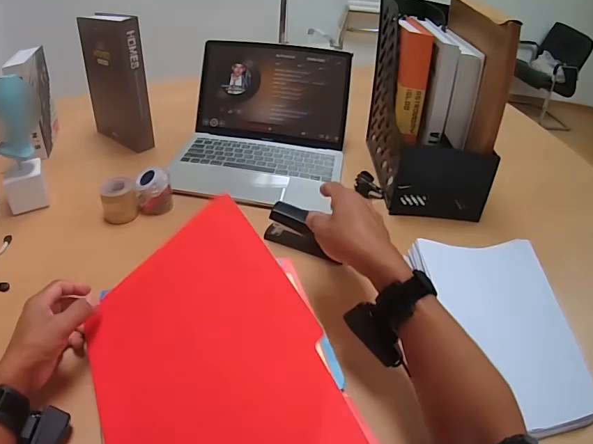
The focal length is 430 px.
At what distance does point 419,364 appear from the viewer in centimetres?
35.7

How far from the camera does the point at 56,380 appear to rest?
39.3 cm

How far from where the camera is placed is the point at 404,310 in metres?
0.38

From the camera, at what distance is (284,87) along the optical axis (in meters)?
0.83

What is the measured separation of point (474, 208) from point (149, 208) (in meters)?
0.54

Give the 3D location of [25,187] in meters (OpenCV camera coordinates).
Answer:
(-0.435, -0.067, 0.596)

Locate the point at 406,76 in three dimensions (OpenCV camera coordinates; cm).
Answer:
(18.8, -23.6, 65.8)

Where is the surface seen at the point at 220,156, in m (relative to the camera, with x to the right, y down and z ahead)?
(-0.138, -0.122, 0.780)

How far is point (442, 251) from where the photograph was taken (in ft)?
1.89

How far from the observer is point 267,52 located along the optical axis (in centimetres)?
83.5

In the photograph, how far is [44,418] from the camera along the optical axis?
0.32m

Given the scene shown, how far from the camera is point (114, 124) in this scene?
0.81 meters

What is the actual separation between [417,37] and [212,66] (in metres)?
0.43

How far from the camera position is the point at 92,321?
42.6cm

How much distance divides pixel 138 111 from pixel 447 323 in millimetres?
666
